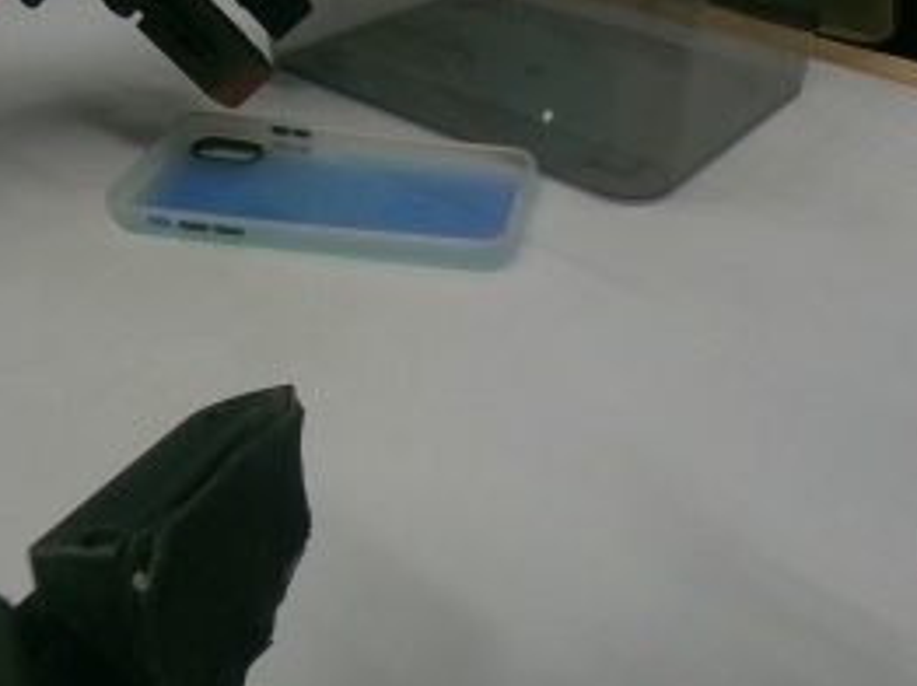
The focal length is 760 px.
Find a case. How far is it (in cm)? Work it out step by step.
Location: (327, 197)
Edge pixels: (131, 167), (531, 216)
Size in the image = √((531 − 131)² + (216 − 167)²) = 403 px
Actual size ≈ 15.9 cm
Distance = focal length × actual size / size in the image = 760 × 15.9 / 403 = 30.0 cm
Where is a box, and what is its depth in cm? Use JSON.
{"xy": [568, 85], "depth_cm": 27.4}
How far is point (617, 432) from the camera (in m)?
0.21
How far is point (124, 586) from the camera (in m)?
0.06
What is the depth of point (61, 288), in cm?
24.4
